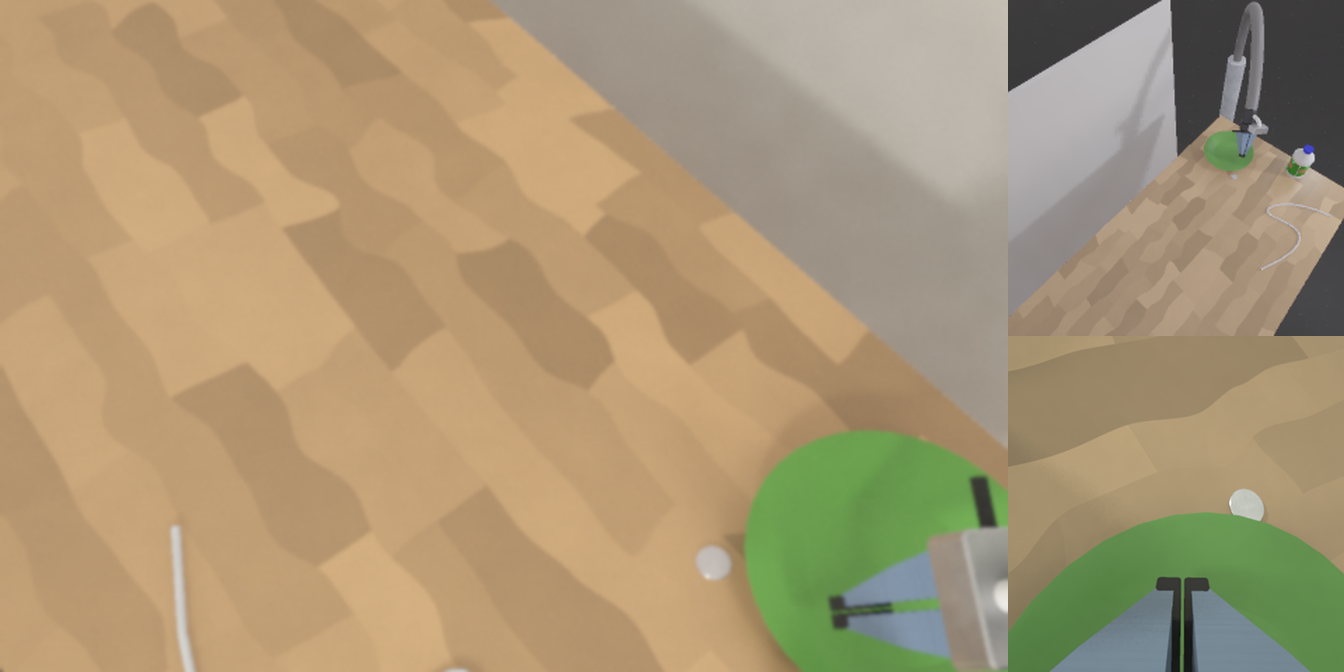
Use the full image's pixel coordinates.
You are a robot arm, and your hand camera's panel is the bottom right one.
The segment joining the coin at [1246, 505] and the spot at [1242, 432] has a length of 0.05 m.
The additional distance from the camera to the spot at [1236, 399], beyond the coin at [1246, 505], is 0.03 m.
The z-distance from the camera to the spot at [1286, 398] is 0.23 m.
